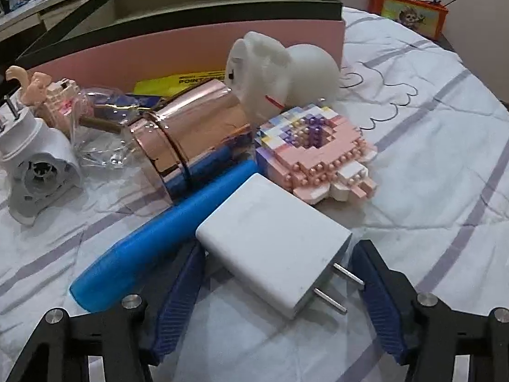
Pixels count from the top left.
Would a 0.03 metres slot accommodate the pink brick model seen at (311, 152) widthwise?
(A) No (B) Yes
A
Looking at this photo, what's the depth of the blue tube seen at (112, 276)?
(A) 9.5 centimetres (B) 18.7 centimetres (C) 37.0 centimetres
A
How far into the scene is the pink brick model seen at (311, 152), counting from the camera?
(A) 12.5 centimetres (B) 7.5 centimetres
A
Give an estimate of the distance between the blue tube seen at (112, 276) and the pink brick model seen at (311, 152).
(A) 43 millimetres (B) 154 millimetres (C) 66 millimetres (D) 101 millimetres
D
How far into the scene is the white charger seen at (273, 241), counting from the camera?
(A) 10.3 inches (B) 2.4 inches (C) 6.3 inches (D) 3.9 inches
D
